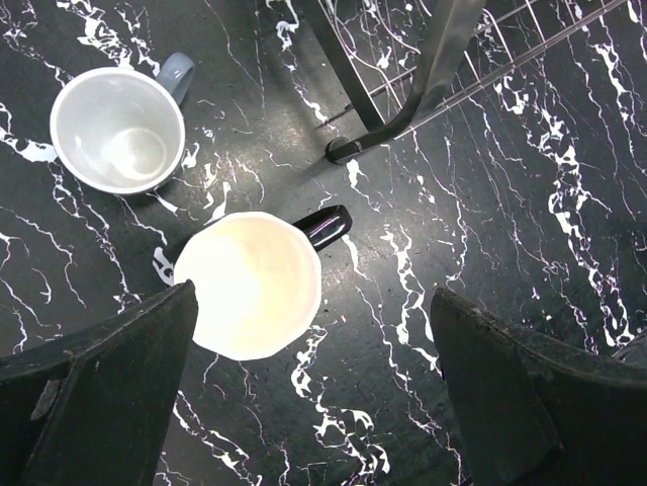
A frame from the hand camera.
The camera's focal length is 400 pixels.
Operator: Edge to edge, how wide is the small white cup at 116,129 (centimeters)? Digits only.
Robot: 6.9
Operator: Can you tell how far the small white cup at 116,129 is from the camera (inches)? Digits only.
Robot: 11.1
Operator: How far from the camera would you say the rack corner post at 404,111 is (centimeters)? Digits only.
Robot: 20.9
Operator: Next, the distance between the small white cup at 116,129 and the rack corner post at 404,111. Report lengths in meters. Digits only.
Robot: 0.203
